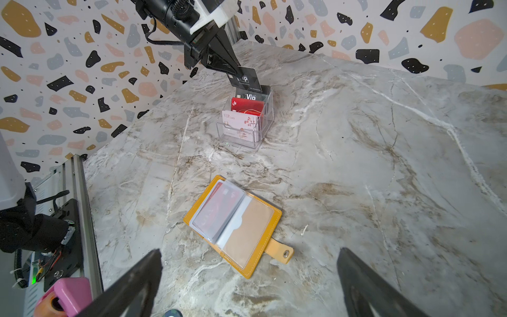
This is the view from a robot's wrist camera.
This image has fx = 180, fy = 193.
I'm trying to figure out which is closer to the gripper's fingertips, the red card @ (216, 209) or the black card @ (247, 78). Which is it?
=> red card
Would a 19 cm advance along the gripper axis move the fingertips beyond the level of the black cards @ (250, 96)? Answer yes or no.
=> No.
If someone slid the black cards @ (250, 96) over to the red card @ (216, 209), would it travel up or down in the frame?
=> down
